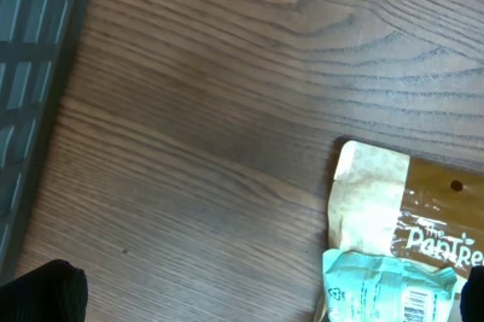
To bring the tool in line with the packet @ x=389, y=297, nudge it right.
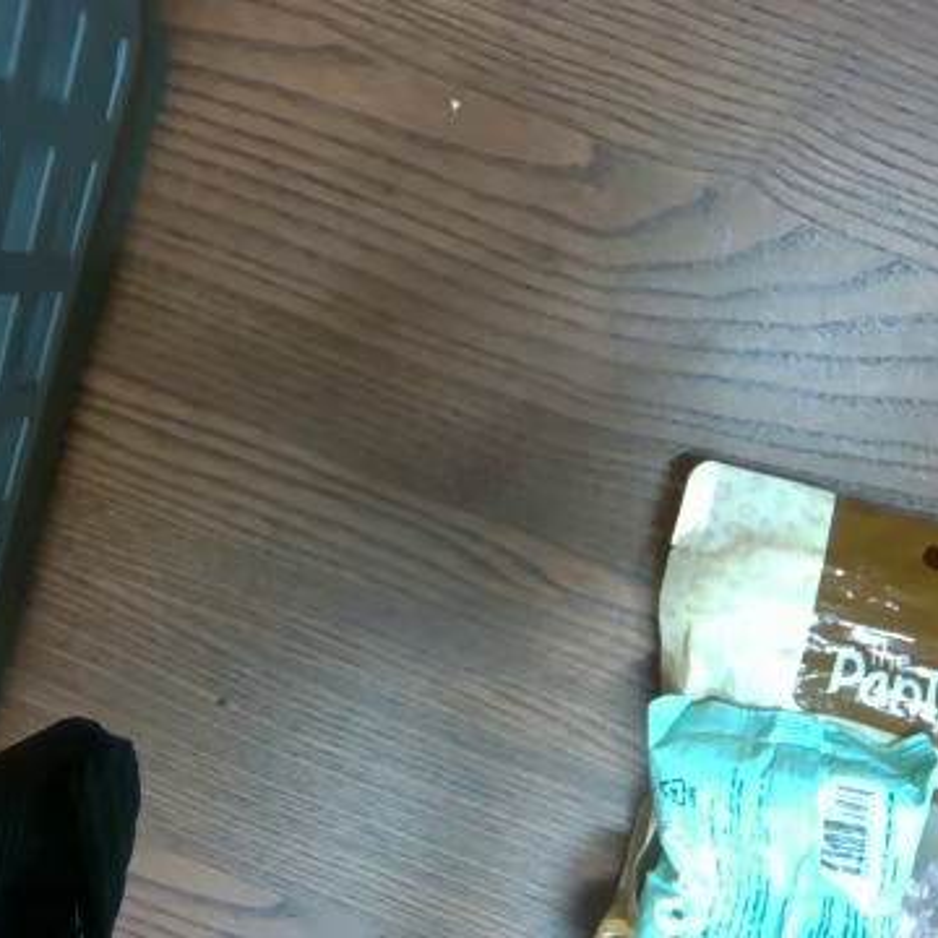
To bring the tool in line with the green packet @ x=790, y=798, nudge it right.
